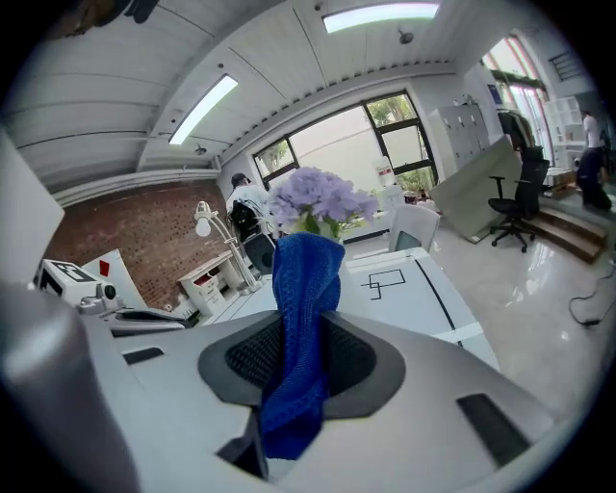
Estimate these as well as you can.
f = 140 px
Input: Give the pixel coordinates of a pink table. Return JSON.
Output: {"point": null}
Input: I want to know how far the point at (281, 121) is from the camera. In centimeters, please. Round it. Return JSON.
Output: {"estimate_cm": 230}
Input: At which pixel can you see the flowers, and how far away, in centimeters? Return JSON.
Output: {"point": [320, 200], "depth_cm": 14}
